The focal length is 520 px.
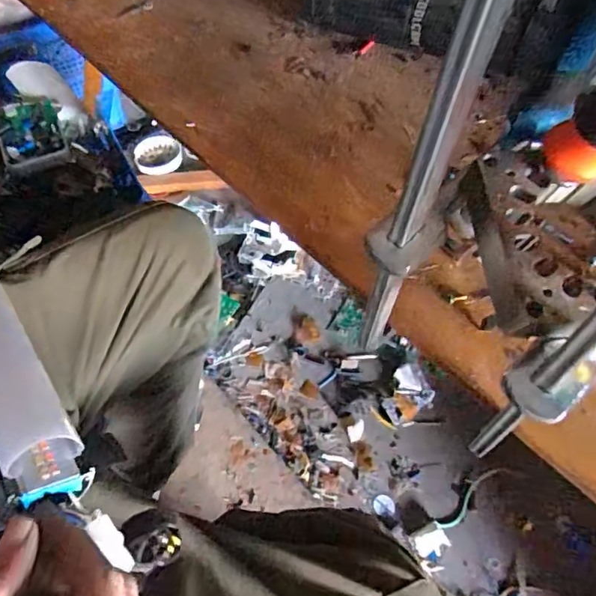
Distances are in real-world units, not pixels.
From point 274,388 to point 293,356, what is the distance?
8.2 cm

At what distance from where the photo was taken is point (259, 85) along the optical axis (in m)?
0.395

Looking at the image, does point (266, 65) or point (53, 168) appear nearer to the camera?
point (266, 65)

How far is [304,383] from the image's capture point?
1.043 meters

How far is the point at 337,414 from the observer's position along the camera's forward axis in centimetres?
101.3

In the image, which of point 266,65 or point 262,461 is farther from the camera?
point 262,461

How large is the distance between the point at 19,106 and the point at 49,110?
0.157 feet

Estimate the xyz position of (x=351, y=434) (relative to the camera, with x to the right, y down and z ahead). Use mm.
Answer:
(93, 248, 994)

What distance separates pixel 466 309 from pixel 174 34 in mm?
335

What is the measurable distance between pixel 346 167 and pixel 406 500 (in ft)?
2.439

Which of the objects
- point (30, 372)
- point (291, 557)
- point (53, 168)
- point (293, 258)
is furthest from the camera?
point (293, 258)

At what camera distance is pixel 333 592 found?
0.391m

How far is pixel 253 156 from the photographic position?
35.5 centimetres

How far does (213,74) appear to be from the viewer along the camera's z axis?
406 mm

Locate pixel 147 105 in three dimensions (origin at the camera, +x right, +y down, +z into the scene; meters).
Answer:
(-0.117, -0.149, 0.386)

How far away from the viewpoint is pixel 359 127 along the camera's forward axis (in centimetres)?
36.6

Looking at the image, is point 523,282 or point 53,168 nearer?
point 523,282

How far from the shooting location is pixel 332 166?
35.0 cm

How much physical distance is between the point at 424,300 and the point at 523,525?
2.583 feet

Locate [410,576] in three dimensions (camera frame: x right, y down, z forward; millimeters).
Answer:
(80, 205, 412)

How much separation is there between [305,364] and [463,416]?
30.1cm

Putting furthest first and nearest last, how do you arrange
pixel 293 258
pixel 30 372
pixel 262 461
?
pixel 293 258
pixel 262 461
pixel 30 372

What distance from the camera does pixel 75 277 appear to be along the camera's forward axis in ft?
1.605
